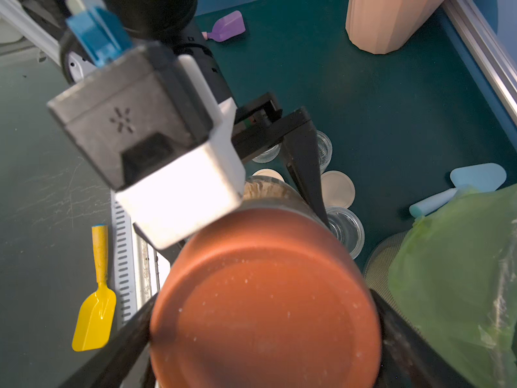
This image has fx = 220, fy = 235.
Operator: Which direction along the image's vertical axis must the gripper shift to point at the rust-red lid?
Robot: up
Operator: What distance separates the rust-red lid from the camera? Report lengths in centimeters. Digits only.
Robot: 7.1
